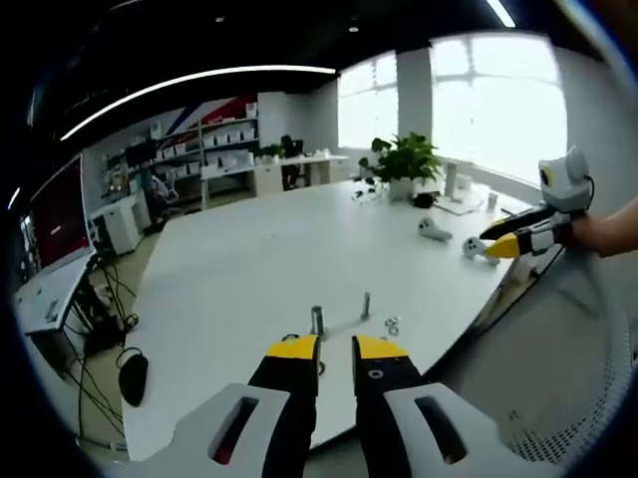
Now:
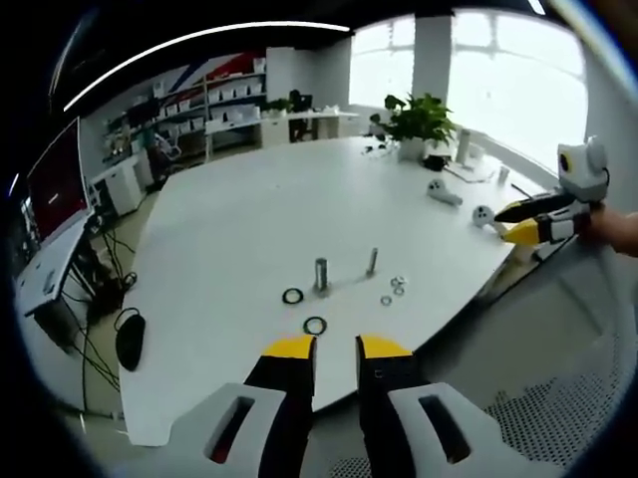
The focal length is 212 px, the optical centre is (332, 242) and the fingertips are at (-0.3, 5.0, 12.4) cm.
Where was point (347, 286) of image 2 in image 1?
[343, 330]
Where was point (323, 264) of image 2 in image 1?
[318, 311]
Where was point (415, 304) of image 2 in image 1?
[410, 341]
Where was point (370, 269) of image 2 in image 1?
[364, 313]
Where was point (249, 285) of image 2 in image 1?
[250, 330]
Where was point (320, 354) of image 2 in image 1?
[320, 393]
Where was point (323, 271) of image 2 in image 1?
[319, 318]
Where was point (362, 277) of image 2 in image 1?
[357, 321]
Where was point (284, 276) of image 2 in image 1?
[283, 322]
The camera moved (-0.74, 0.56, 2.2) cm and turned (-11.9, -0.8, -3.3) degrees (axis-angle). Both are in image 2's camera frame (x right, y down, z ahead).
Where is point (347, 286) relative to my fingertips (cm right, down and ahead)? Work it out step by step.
In image 1: (343, 330)
Lens distortion: small
Without the rotation = (343, 330) rotated by (11.9, 0.8, 3.3) degrees = (342, 282)
Parallax in x = 342 - 347 = -5 px, too small to triangulate
Depth by eye ≈ 35.7 cm
Right of the camera = (x - centre x) × depth / focal length = (347 - 332) × 35.7 / 212 = 2.5 cm
Down from the camera = (y - centre y) × depth / focal length = (286 - 242) × 35.7 / 212 = 7.4 cm
From the fingertips = (right, down, depth) - fingertips = (2.5, 7.4, 35.7) - (-0.3, 5.0, 12.4) = (2.8, 2.4, 23.3) cm
Would closing now pinch that exact spot? no
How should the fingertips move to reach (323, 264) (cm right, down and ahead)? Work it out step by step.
In image 1: (318, 311)
Lens distortion: small
Without the rotation = (318, 311) rotated by (11.9, 0.8, 3.3) degrees = (319, 264)
Parallax in x = 319 - 323 = -4 px, too small to triangulate
Depth by eye ≈ 30.4 cm
Right of the camera = (x - centre x) × depth / focal length = (323 - 332) × 30.4 / 212 = -1.3 cm
Down from the camera = (y - centre y) × depth / focal length = (264 - 242) × 30.4 / 212 = 3.2 cm
From the fingertips = (right, down, depth) - fingertips = (-1.3, 3.2, 30.4) - (-0.3, 5.0, 12.4) = (-1.0, -1.8, 18.0) cm
Would closing now pinch that exact spot? no
